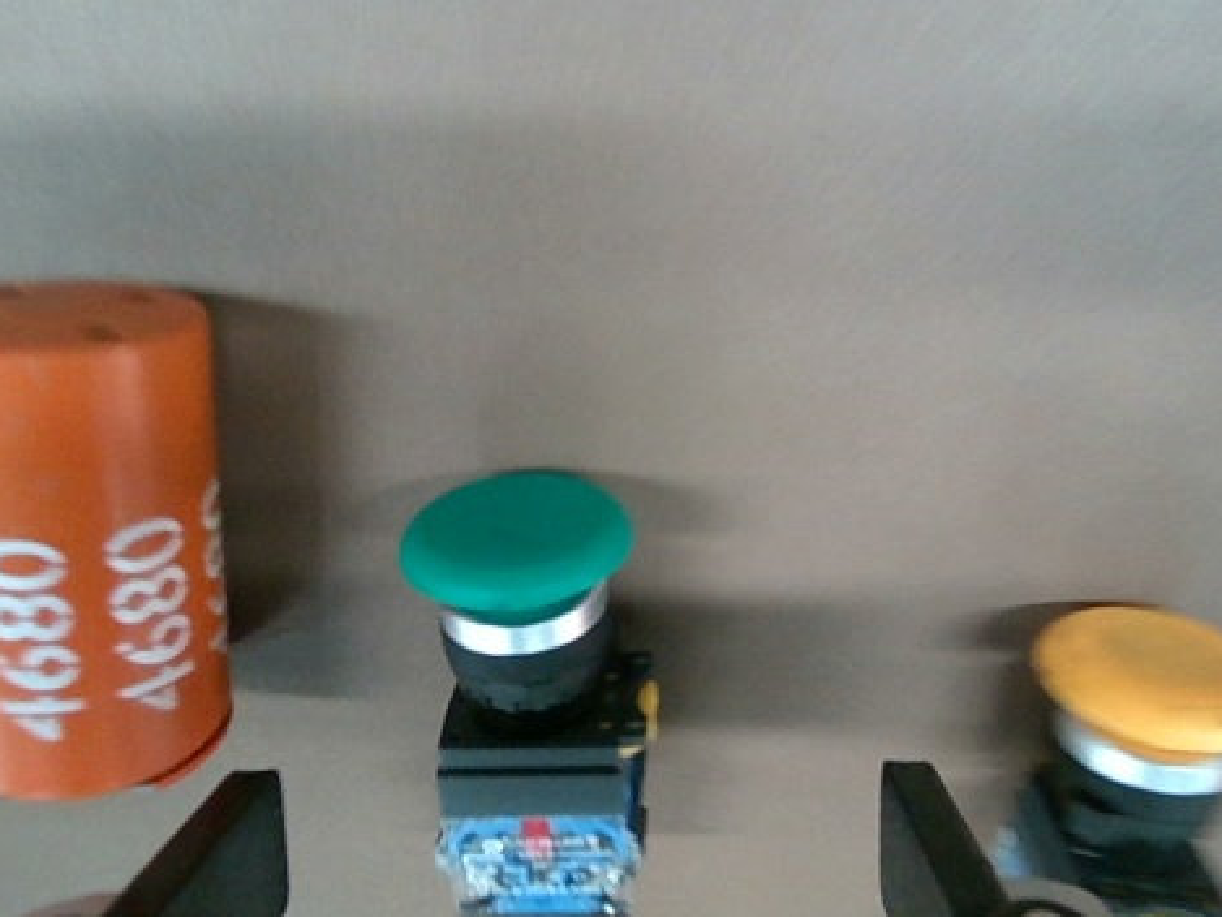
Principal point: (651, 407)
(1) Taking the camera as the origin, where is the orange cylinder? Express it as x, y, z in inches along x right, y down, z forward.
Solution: (-3.4, 0.0, 5.7)
